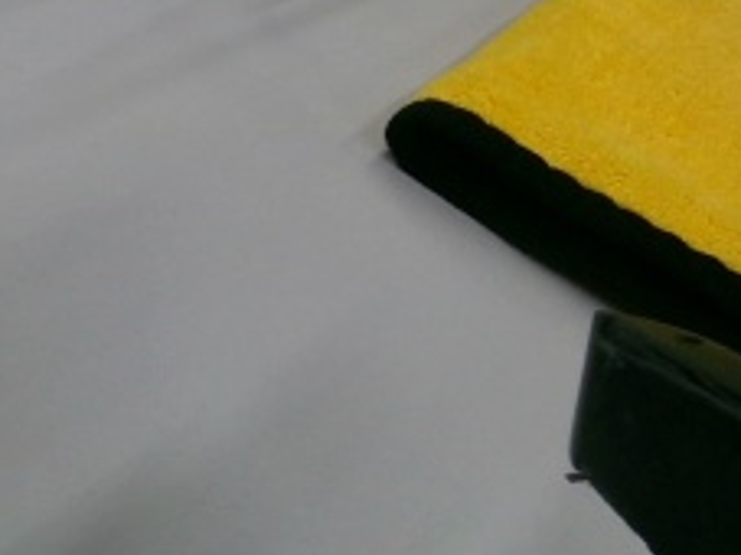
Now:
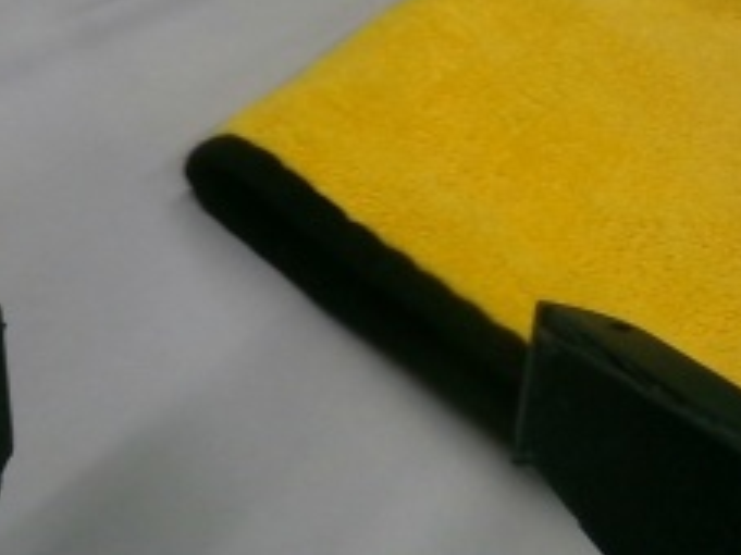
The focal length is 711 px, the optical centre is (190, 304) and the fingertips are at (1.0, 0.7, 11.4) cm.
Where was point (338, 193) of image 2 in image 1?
[537, 144]
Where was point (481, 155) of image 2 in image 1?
[650, 119]
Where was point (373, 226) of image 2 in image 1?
[572, 172]
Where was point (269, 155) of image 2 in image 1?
[471, 113]
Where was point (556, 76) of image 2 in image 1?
[704, 57]
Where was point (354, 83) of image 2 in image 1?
[531, 58]
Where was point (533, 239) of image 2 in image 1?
[713, 186]
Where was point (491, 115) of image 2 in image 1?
[652, 88]
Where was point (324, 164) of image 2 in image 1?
[520, 122]
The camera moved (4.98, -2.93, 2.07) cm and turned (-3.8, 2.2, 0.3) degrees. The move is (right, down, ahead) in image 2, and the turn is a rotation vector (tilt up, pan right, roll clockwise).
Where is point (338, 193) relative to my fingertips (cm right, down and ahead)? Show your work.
Same point in image 1: (537, 144)
Lens distortion: small
Without the rotation = (537, 144) rotated by (3.8, -2.2, -0.3) degrees = (508, 95)
Parallax in x = 508 - 338 = 170 px
Pixels from centre = 508 - 190 = 318 px
Depth = (focal length * move right - pixels from centre * move ahead) / parallax = (711 * 4.98 - 318 * 2.07) / 170 = (3540.78 - 658.26) / 170 = 2882.52 / 170 = 17.0 cm
Right of the camera = (x - centre x) * depth / focal length = (338 - 190) * 17.0 / 711 = 3.5 cm
Down from the camera = (y - centre y) * depth / focal length = (193 - 304) * 17.0 / 711 = -2.7 cm
Offset = (right, down, depth) - fingertips = (3.5, -2.7, 17.0) - (1.0, 0.7, 11.4) = (2.5, -3.4, 5.6) cm
Between the fingers? no
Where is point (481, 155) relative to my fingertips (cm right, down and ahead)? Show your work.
Same point in image 1: (650, 119)
Lens distortion: small
Without the rotation = (650, 119) rotated by (3.8, -2.2, -0.3) degrees = (620, 70)
Parallax in x = 620 - 481 = 139 px
Pixels from centre = 620 - 190 = 430 px
Depth = (focal length * move right - pixels from centre * move ahead) / parallax = (711 * 4.98 - 430 * 2.07) / 139 = (3540.78 - 890.1) / 139 = 2650.68 / 139 = 19.1 cm
Right of the camera = (x - centre x) * depth / focal length = (481 - 190) * 19.1 / 711 = 7.8 cm
Down from the camera = (y - centre y) * depth / focal length = (155 - 304) * 19.1 / 711 = -4.0 cm
Offset = (right, down, depth) - fingertips = (7.8, -4.0, 19.1) - (1.0, 0.7, 11.4) = (6.8, -4.7, 7.7) cm
Between the fingers? no
